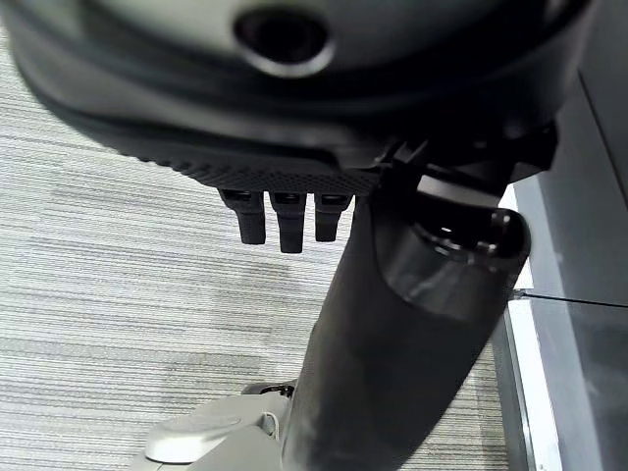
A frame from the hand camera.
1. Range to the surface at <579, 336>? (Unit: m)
Approx. 0.494 meters
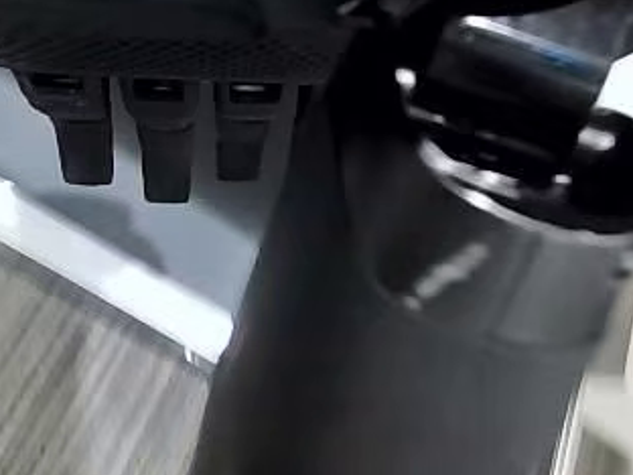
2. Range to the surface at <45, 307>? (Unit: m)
Approx. 0.559 meters
